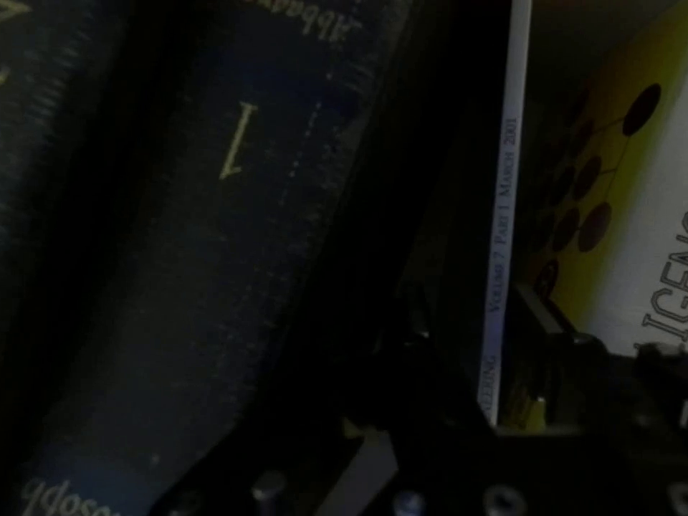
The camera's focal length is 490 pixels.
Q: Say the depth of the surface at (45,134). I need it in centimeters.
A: Roughly 8.5 cm.
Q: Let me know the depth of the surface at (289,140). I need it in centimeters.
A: Roughly 9.3 cm.
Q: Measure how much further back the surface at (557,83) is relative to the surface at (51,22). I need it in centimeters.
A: Roughly 19.1 cm.
